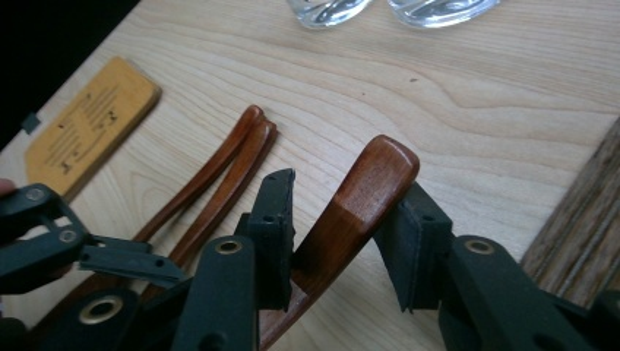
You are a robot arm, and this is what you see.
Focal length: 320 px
Going straight from the surface at (48, 125) to the spoon at pixel (366, 198) covers 38.5 centimetres.
The camera sees the spoon at pixel (366, 198) at a depth of 7.9 centimetres.
Comparing how far the surface at (366, 103) and the surface at (28, 262) are from the camera, the nearer is the surface at (28, 262).
Measured from the camera, the surface at (418, 79) is 14.8 centimetres away.
